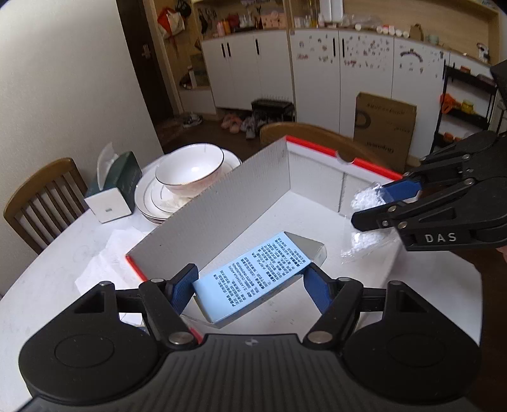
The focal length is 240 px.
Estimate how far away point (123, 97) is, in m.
0.97
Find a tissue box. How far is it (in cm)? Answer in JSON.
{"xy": [114, 187], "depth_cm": 38.7}
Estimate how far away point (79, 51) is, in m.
0.67
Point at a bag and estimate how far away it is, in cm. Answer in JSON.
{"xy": [368, 203], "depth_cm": 18.6}
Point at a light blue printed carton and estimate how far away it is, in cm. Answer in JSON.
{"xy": [260, 273], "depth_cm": 13.5}
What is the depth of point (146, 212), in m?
0.36
